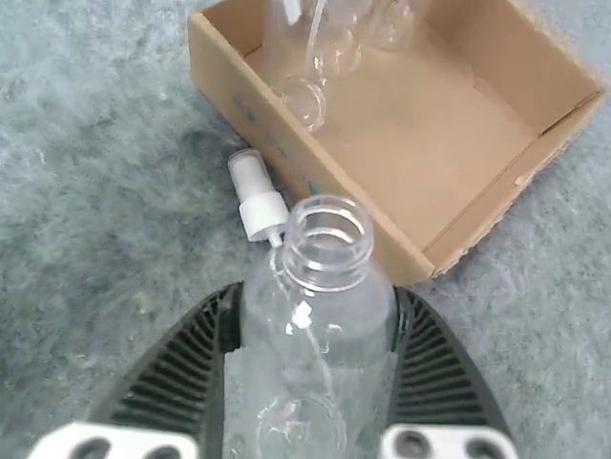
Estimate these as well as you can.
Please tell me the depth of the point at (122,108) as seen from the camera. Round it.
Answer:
Around 0.23 m
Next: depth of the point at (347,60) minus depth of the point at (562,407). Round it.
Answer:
Around 0.04 m
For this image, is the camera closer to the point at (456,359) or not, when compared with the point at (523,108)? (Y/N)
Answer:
Y
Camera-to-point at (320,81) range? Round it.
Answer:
Around 0.26 m
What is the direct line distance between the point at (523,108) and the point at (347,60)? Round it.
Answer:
Around 0.12 m
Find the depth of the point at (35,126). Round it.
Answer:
Around 0.22 m
